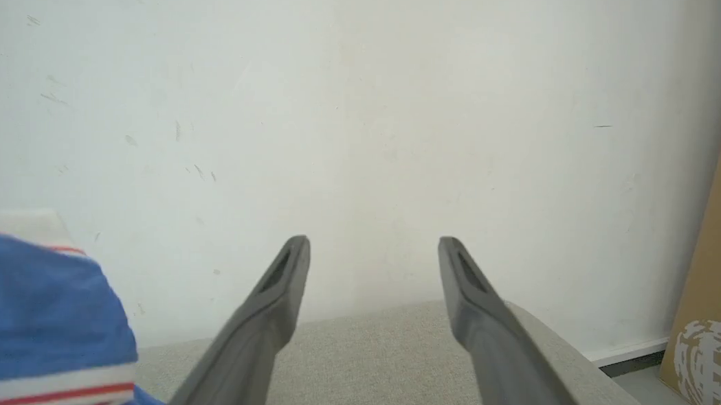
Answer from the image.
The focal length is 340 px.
Query: Is the surface at <198, 384> or is the surface at <370, 299> the farther one from the camera?
Result: surface at <370, 299>
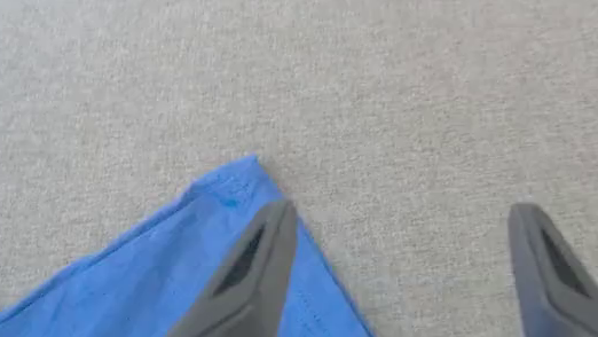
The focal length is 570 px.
Query: Is the surface at <301, 34> or is the surface at <458, 120> the farther one from the camera?
Result: surface at <301, 34>
